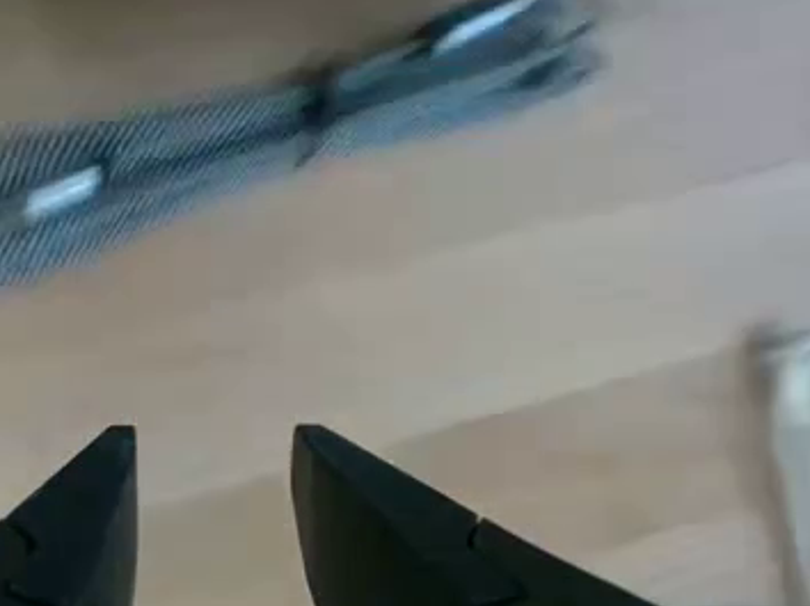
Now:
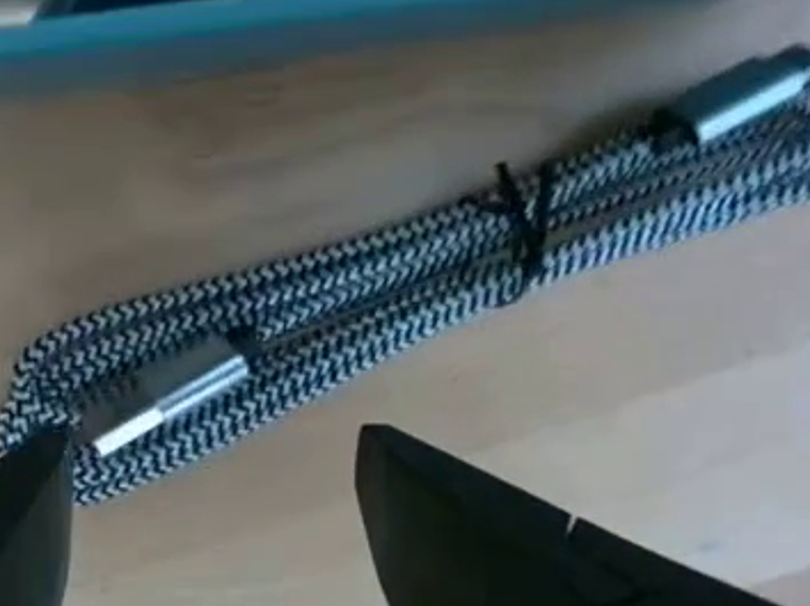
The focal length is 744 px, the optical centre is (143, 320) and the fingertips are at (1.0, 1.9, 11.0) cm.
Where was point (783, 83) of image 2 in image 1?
[511, 2]
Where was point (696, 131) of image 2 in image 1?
[447, 33]
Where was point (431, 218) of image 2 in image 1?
[246, 90]
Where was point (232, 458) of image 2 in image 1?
[84, 269]
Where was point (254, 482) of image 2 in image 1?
[104, 292]
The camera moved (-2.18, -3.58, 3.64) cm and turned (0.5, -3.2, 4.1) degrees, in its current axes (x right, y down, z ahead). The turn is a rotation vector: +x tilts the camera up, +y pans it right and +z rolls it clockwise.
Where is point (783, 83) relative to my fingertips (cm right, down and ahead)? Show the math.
In image 1: (511, 2)
Lens distortion: small
Corrected for the turn = (511, 2) rotated by (-0.5, 3.2, -4.1) degrees = (538, -27)
Shift in x = 538 - 783 = -245 px
Pixels from centre = 538 - 143 = 395 px
Depth = (focal length * move right - pixels from centre * move ahead) / shift = (744 * (-2.18) - 395 * 3.64) / (-245) = (-1621.92 - 1437.8) / (-245) = -3059.72 / (-245) = 12.5 cm
Right of the camera ≈ 10.9 cm
Down from the camera ≈ -4.1 cm
Offset = (right, down, depth) - fingertips = (10.9, -4.1, 12.5) - (1.0, 1.9, 11.0) = (9.9, -6.0, 1.5) cm
Between the fingers? no
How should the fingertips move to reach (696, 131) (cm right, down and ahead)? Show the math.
In image 1: (447, 33)
Lens distortion: small
Corrected for the turn = (447, 33) rotated by (-0.5, 3.2, -4.1) degrees = (474, 11)
Shift in x = 474 - 696 = -222 px
Pixels from centre = 474 - 143 = 331 px
Depth = (focal length * move right - pixels from centre * move ahead) / shift = (744 * (-2.18) - 331 * 3.64) / (-222) = (-1621.92 - 1204.84) / (-222) = -2826.76 / (-222) = 12.7 cm
Right of the camera ≈ 9.6 cm
Down from the camera ≈ -3.3 cm
Offset = (right, down, depth) - fingertips = (9.6, -3.3, 12.7) - (1.0, 1.9, 11.0) = (8.6, -5.2, 1.7) cm
Between the fingers? no
